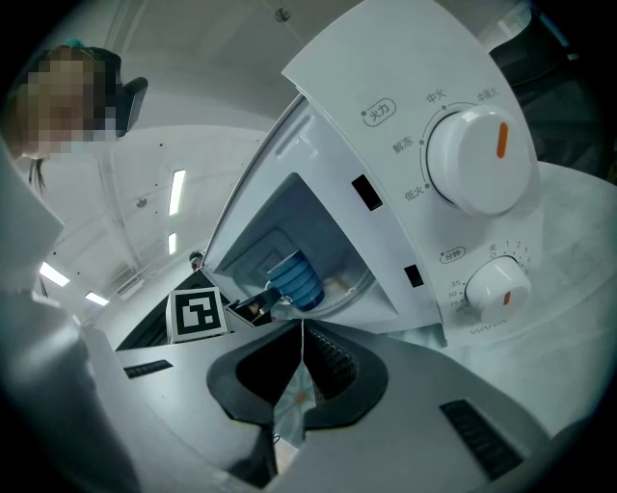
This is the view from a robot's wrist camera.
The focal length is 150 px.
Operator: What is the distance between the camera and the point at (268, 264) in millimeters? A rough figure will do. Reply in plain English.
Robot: About 400 millimetres.
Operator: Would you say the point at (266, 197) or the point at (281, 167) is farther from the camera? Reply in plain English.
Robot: The point at (266, 197) is more distant.
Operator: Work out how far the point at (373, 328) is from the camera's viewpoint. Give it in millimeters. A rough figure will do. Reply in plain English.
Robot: It's roughly 151 millimetres from the lens.
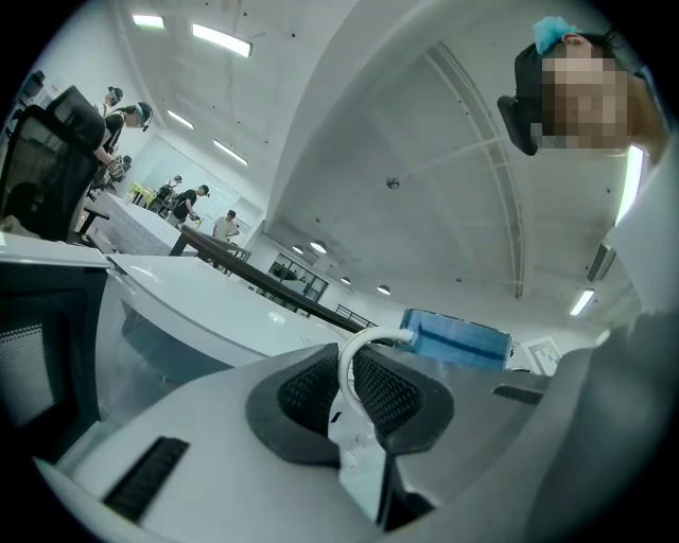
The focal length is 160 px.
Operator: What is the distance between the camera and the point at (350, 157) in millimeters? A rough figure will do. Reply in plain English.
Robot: About 2430 millimetres.
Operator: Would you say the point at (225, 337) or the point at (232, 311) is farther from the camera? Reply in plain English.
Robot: The point at (232, 311) is more distant.
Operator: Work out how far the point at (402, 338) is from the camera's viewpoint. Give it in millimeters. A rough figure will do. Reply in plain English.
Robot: It's roughly 97 millimetres from the lens.
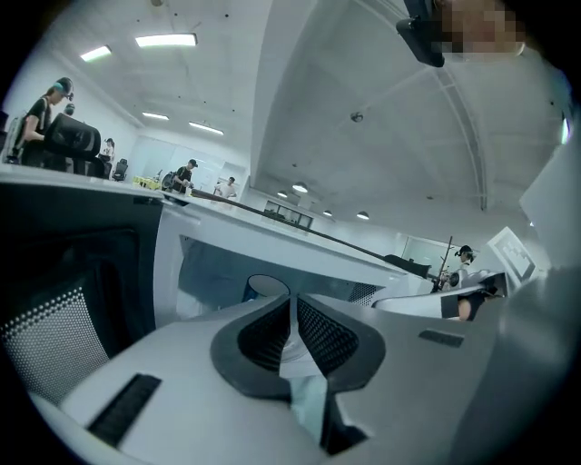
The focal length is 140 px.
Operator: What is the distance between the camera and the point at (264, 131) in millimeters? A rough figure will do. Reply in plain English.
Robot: About 1656 millimetres.
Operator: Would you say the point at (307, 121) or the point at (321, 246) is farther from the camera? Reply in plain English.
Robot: The point at (307, 121) is more distant.
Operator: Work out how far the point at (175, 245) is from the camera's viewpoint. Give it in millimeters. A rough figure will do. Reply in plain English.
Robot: It's roughly 104 millimetres from the lens.
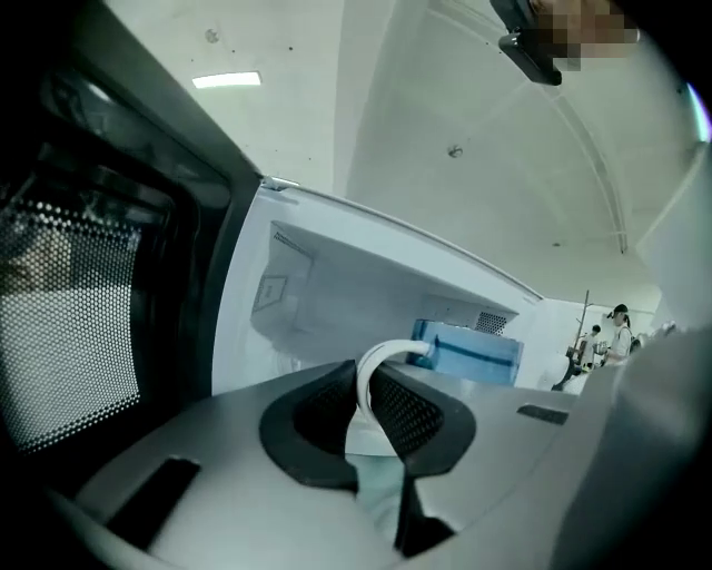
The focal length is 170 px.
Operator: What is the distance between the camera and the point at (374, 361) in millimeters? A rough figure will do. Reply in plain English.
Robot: About 96 millimetres.
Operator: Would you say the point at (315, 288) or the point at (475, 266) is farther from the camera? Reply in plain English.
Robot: The point at (315, 288) is more distant.
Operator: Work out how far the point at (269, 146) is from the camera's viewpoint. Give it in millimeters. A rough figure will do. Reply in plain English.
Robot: It's roughly 2905 millimetres from the lens.
